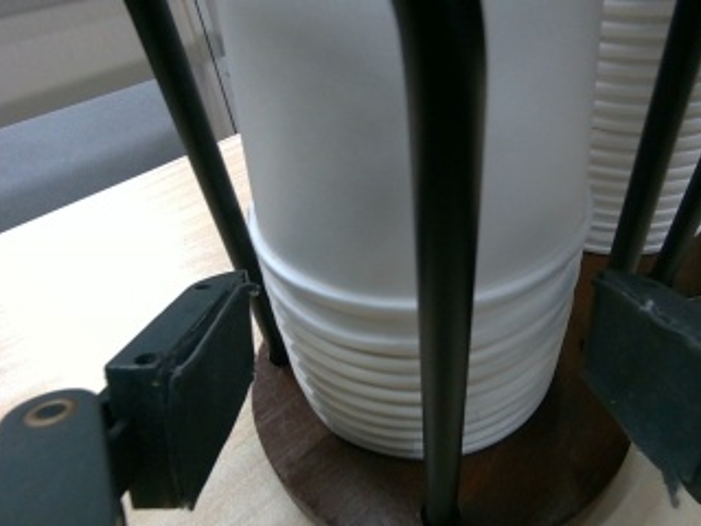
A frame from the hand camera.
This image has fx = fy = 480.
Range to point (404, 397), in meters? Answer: Roughly 0.096 meters.
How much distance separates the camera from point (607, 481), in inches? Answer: Roughly 4.1 inches from the viewpoint.
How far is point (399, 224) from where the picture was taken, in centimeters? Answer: It's about 7.2 centimeters away.
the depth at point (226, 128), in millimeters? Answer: Depth: 1556 millimeters.
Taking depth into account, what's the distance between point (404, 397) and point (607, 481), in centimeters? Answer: Straight line: 5.4 centimeters.
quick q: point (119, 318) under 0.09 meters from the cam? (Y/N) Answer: N
